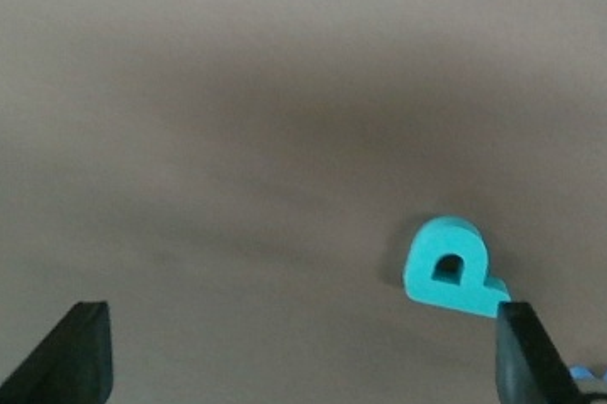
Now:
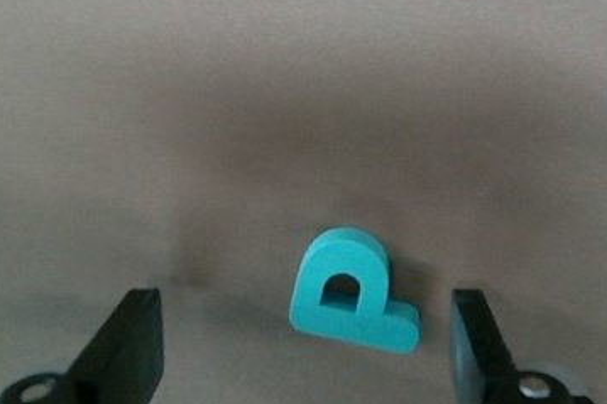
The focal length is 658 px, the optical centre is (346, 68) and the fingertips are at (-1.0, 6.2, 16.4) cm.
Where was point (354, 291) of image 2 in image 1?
[458, 268]
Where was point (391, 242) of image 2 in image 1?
[487, 229]
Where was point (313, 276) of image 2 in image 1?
[424, 256]
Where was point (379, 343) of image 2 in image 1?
[481, 311]
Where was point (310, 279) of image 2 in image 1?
[421, 259]
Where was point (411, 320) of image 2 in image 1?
[505, 292]
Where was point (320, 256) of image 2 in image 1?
[429, 239]
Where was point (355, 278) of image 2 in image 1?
[461, 257]
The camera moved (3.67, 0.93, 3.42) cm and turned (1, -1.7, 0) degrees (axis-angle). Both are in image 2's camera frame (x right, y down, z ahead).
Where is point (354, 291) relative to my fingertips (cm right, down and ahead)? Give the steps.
Same point in image 1: (458, 268)
Lens distortion: small
With the camera's turn undone = (458, 268) rotated by (-1, 1.7, 0) degrees = (479, 282)
Parallax in x = 479 - 354 = 125 px
Pixels from centre = 479 - 346 = 133 px
Depth = (focal length × move right - pixels from centre × move ahead) / parallax = (658 × 3.67 - 133 × 3.42) / 125 = (2414.86 - 454.86) / 125 = 1960 / 125 = 15.7 cm
Right of the camera = (x - centre x) × depth / focal length = (354 - 346) × 15.7 / 658 = 0.2 cm
Down from the camera = (y - centre y) × depth / focal length = (291 - 68) × 15.7 / 658 = 5.3 cm
From the fingertips = (right, down, depth) - fingertips = (0.2, 5.3, 15.7) - (-1.0, 6.2, 16.4) = (1.2, -0.9, -0.7) cm
Between the fingers? yes
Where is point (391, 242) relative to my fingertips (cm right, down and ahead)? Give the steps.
Same point in image 1: (487, 229)
Lens distortion: small
With the camera's turn undone = (487, 229) rotated by (-1, 1.7, 0) degrees = (508, 242)
Parallax in x = 508 - 391 = 117 px
Pixels from centre = 508 - 346 = 162 px
Depth = (focal length × move right - pixels from centre × move ahead) / parallax = (658 × 3.67 - 162 × 3.42) / 117 = (2414.86 - 554.04) / 117 = 1860.82 / 117 = 15.9 cm
Right of the camera = (x - centre x) × depth / focal length = (391 - 346) × 15.9 / 658 = 1.1 cm
Down from the camera = (y - centre y) × depth / focal length = (242 - 68) × 15.9 / 658 = 4.2 cm
From the fingertips = (right, down, depth) - fingertips = (1.1, 4.2, 15.9) - (-1.0, 6.2, 16.4) = (2.1, -2.0, -0.5) cm
Between the fingers? no
